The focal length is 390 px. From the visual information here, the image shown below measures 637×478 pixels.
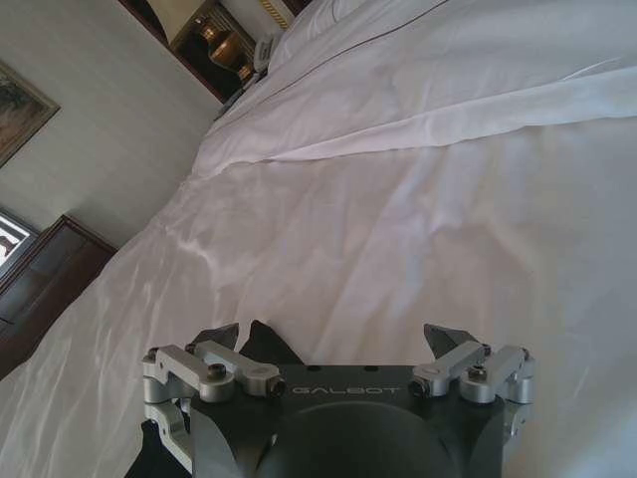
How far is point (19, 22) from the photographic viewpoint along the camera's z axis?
9.013 ft

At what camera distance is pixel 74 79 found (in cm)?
293.4

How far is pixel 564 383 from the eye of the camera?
0.628ft

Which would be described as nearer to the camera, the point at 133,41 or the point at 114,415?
the point at 114,415

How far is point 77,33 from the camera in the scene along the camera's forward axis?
114.69 inches

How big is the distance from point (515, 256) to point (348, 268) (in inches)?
6.12

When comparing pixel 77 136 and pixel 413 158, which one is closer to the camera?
pixel 413 158

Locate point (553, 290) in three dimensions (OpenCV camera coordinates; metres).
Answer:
(0.139, 0.028, 0.223)

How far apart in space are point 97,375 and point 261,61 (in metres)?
1.794

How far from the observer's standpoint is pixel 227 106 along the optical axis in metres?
2.179

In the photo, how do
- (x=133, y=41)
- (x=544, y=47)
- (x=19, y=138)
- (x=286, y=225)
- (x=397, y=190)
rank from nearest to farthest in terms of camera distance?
(x=544, y=47) → (x=397, y=190) → (x=286, y=225) → (x=19, y=138) → (x=133, y=41)

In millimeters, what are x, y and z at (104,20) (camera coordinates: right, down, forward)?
(-1620, -1720, 2985)

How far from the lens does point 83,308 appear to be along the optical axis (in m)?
1.232

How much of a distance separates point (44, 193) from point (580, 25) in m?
3.459

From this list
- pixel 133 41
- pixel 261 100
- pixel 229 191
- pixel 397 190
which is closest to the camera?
pixel 397 190

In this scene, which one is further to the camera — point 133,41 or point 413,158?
point 133,41

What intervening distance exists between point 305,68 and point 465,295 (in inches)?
26.52

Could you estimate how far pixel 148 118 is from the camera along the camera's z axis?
321.2cm

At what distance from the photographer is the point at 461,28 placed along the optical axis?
1.272 ft

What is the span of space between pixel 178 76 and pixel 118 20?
0.569m

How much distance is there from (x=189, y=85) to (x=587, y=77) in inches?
139.71

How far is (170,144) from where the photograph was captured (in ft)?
10.892

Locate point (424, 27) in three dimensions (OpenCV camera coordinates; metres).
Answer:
(0.134, -0.260, 0.467)
